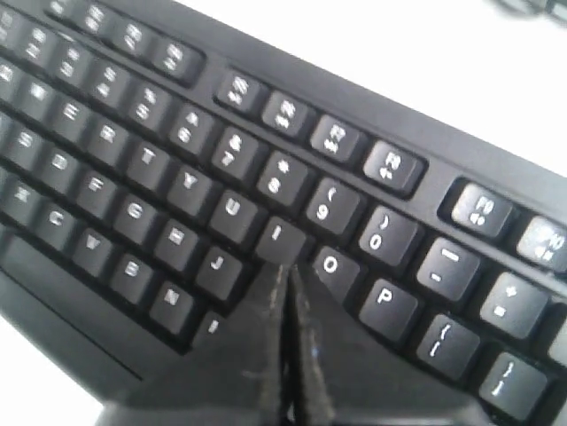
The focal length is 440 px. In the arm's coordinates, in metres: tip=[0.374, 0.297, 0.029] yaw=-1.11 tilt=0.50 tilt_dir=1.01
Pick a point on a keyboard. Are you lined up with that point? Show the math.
Keyboard: pixel (178, 155)
Where the gripper would land: (304, 304)
Error right in the picture ~ -0.048 m
Error up in the picture ~ 0.050 m
Picture right, in the arm's axes = (cos(yaw), sin(yaw)) = (cos(-1.11), sin(-1.11)) = (0.445, -0.896)
Picture up, in the arm's axes = (-sin(yaw), cos(yaw)) = (0.896, 0.445)
Move = error right * picture right + error up * picture up = -0.048 * (0.445, -0.896) + 0.050 * (0.896, 0.445) = (0.023, 0.065) m
Target = tip + move = (0.374, 0.297) + (0.023, 0.065) = (0.397, 0.362) m
Length of the move = sqrt(0.023**2 + 0.065**2) = 0.069 m
Lined up (within 0.02 m)? 0.069 >= 0.02, so no
